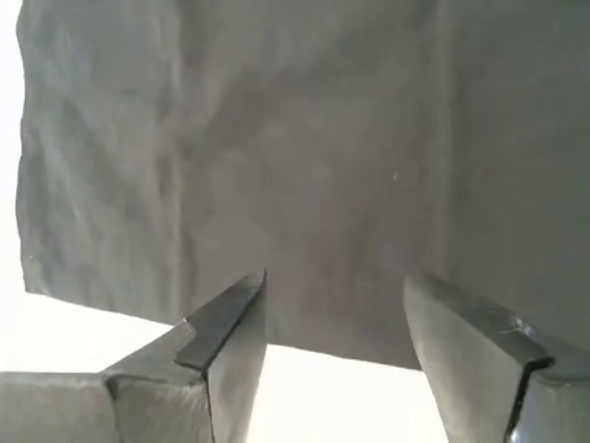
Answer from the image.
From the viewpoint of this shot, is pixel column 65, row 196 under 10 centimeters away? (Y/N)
N.

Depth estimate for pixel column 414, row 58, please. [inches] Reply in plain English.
Pixel column 414, row 58 has a depth from the camera of 5 inches.

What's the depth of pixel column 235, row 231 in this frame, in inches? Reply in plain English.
From the viewpoint of this photo, pixel column 235, row 231 is 7 inches away.

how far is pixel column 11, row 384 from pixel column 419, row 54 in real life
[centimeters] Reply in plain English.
Going straight from pixel column 419, row 54 to pixel column 11, row 384 covers 14 centimeters.

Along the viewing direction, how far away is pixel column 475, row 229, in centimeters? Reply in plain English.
From the lens, pixel column 475, row 229 is about 13 centimeters away.

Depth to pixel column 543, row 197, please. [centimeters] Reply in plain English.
The distance between the lens and pixel column 543, row 197 is 12 centimeters.

